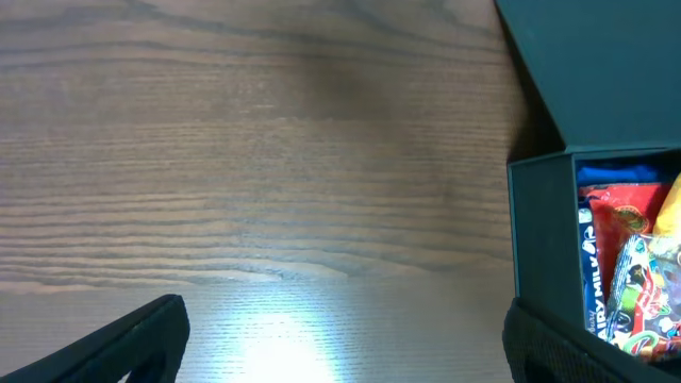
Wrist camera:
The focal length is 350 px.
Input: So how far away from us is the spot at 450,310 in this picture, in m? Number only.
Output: 0.32
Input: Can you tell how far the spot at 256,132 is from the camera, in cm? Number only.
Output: 31
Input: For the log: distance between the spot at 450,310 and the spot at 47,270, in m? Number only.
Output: 0.36
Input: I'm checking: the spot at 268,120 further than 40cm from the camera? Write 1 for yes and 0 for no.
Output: 0
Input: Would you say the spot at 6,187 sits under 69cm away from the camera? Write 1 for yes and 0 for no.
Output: 1
